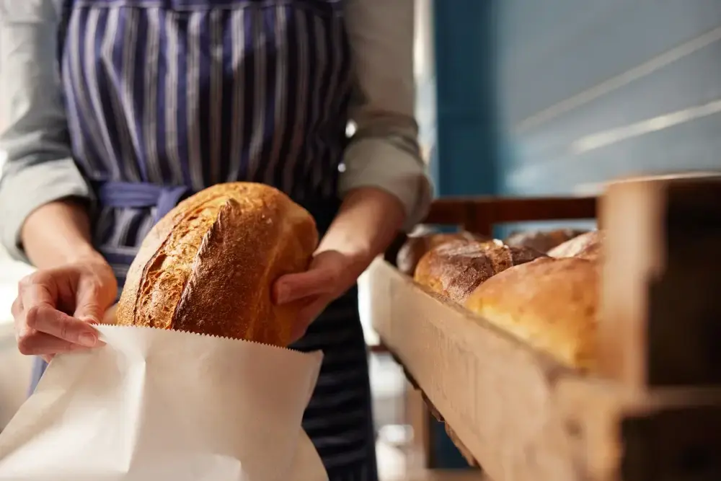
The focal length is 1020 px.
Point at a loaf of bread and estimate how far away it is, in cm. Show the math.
Position in the image: (220, 265)
Endpoints: (117, 316), (313, 220)
Span in pixels = sqrt((313 - 117)^2 + (316 - 220)^2) = 218 px
True span: about 18.0 cm
Distance from the camera = focal length * true span / span in pixels = 1020 * 18.0 / 218 = 84.2 cm
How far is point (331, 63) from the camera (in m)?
1.112
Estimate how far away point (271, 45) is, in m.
1.071
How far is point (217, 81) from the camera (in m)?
1.063
